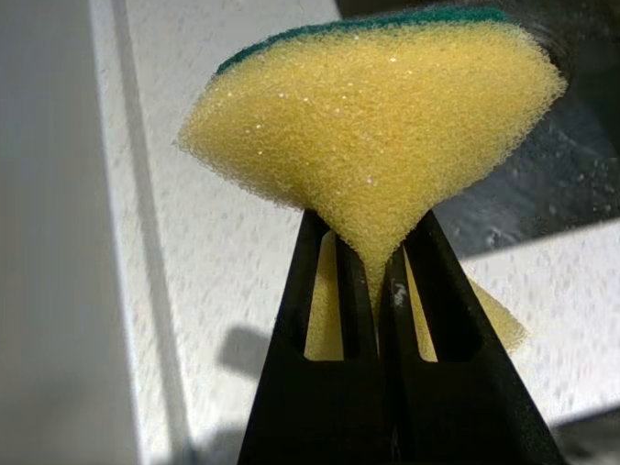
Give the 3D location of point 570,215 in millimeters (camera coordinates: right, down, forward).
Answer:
(257, -17, 585)

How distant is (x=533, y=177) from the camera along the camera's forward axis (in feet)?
1.977

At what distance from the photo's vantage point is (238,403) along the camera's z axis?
0.312 m

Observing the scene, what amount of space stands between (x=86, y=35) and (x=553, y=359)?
323 millimetres

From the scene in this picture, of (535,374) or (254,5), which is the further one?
(254,5)

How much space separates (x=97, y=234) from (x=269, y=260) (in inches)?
3.81

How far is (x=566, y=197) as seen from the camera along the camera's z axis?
0.592 m

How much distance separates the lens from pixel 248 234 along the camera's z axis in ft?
1.146

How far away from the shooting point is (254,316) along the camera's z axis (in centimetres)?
33.1

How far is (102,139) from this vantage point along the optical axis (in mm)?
327

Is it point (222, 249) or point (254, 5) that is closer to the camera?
point (222, 249)

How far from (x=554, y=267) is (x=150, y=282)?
220 mm

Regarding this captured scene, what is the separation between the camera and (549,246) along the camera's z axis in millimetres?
341

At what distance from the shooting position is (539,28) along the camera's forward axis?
0.683 metres

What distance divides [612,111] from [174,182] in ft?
1.651

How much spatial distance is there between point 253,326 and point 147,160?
12.4 centimetres

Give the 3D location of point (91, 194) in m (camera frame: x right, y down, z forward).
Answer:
(-0.109, -0.019, 0.300)

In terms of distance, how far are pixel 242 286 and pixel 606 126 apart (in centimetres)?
48.2

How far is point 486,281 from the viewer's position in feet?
1.096

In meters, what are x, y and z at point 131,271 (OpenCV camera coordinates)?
(-0.088, 0.019, 0.297)
